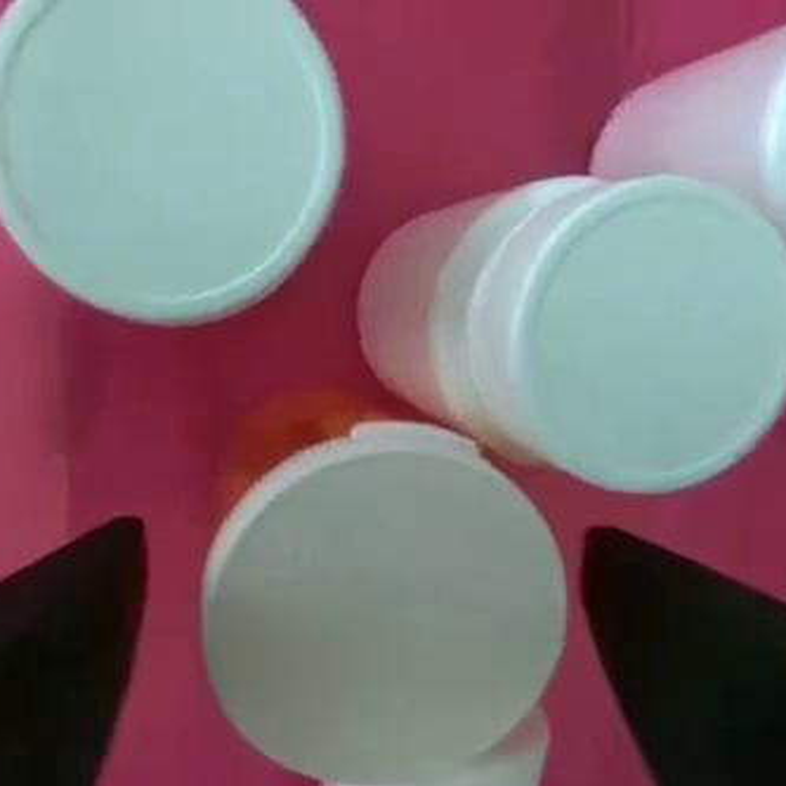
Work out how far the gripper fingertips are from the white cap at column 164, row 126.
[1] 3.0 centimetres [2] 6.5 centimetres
2
